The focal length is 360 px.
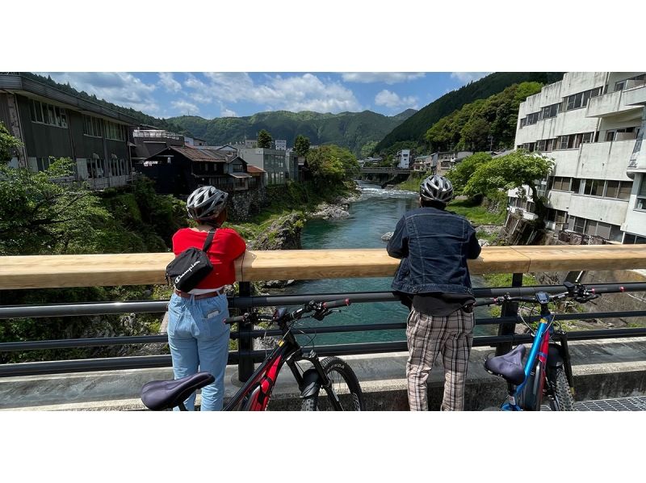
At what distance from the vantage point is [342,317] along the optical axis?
1784cm

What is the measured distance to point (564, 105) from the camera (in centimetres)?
2648

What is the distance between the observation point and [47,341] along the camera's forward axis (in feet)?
7.80

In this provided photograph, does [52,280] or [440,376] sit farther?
[440,376]

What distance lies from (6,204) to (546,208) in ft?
106

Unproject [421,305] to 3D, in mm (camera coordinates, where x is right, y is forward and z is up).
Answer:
(607, 2240, -397)

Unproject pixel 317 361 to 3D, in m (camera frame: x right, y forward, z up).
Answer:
(-0.03, 2.29, -0.76)

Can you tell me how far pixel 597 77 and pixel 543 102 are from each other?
22.0 ft

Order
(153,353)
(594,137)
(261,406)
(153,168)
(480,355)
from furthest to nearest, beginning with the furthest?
(153,168)
(594,137)
(153,353)
(480,355)
(261,406)

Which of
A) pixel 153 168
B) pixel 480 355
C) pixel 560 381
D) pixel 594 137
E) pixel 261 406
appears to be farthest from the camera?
pixel 153 168

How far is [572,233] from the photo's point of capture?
24.1m

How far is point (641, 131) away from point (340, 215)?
38222 mm

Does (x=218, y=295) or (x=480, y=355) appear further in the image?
(x=480, y=355)

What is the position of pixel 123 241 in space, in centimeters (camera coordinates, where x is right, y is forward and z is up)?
(-1010, 1836, -2)

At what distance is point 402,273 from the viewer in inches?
93.3

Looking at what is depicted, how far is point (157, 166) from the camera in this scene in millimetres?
35750

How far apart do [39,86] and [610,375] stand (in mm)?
22854

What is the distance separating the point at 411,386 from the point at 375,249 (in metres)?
1.00

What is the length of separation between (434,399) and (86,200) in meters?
15.9

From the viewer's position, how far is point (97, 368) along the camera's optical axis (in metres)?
2.43

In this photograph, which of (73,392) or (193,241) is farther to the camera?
(73,392)

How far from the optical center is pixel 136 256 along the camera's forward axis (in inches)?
101

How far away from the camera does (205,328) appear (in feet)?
7.04
